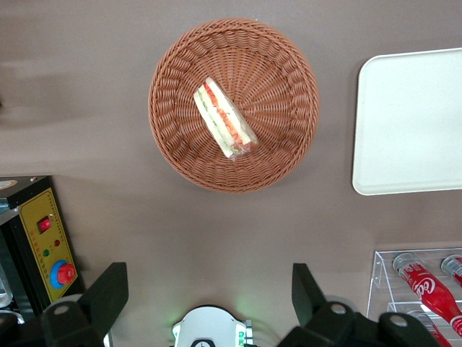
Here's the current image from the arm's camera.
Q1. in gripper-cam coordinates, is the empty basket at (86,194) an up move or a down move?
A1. empty basket not visible

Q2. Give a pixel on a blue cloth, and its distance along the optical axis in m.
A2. no blue cloth visible

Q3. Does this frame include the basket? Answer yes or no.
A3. yes

